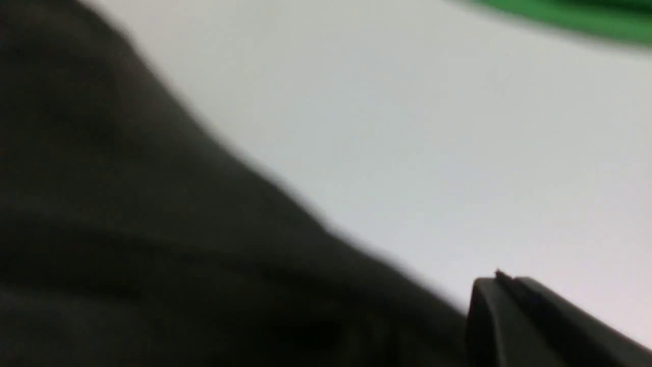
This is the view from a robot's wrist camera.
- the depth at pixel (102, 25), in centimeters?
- It's 19.3cm away.
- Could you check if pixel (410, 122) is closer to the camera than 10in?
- Yes.
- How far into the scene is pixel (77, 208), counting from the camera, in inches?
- 6.7in.
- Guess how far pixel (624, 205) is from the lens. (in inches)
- About 6.8in.
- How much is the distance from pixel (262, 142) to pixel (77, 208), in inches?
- Close to 2.8in.
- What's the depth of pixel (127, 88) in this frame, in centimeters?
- That's 18.5cm.
